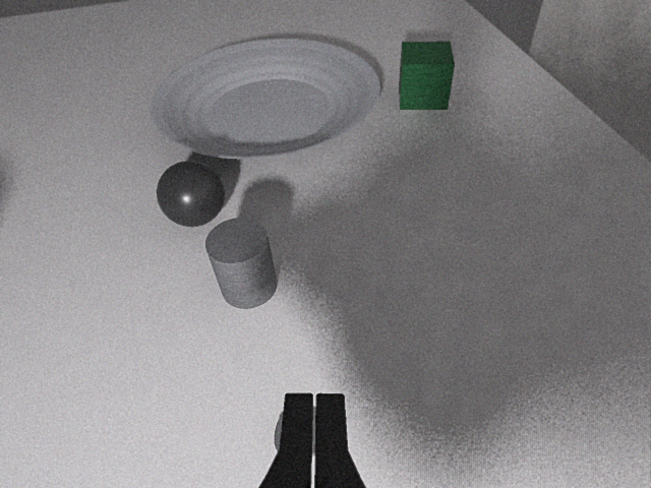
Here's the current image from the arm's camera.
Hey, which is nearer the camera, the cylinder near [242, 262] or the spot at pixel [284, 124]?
cylinder near [242, 262]
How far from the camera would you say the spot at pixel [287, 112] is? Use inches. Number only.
15.6
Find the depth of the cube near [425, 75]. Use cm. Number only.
37.4
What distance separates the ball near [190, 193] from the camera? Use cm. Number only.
28.5
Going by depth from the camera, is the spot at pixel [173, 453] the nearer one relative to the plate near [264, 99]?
Yes
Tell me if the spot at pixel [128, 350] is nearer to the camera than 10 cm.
No
